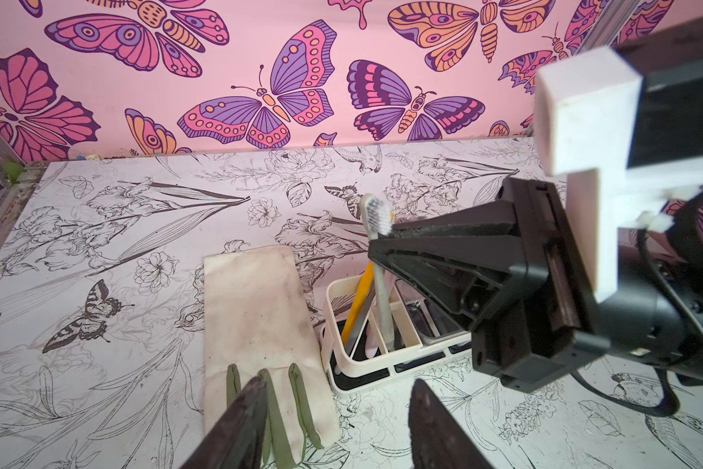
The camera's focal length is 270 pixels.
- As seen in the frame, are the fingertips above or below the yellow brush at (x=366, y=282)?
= below
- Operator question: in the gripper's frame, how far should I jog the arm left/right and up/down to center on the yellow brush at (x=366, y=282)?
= 1.1 in right and 2.9 in down
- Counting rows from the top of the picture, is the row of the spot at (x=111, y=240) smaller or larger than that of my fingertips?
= smaller
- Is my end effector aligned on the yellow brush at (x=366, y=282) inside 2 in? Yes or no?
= no
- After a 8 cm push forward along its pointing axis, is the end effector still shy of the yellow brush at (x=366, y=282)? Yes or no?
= yes
